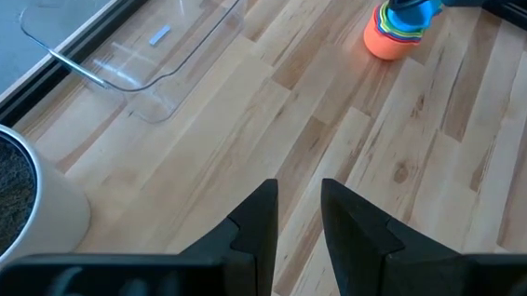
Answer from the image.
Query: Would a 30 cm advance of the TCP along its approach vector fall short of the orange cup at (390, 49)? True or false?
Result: true
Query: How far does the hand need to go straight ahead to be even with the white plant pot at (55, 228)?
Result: 12.9 cm
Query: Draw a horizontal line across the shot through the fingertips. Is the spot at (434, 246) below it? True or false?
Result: true
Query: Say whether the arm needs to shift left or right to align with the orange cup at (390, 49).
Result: right
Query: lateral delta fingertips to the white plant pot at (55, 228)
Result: 20.9 cm left
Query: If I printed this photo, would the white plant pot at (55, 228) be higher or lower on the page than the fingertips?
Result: lower
